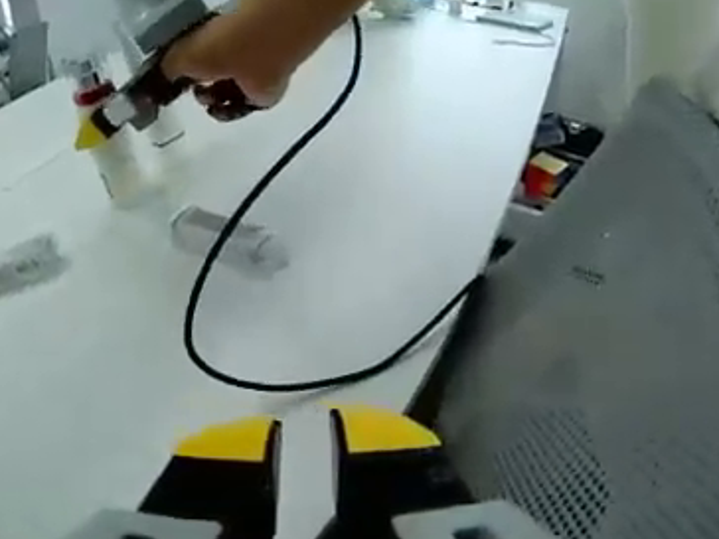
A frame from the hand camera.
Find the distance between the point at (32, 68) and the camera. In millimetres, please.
about 1395 mm
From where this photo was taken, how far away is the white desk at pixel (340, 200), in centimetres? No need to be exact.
about 37 cm
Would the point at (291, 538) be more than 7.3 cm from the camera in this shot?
yes
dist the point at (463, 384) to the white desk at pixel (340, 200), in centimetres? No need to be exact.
about 20 cm
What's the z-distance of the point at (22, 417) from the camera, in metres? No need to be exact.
about 0.20 m
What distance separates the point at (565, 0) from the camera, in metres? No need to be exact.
about 1.60 m
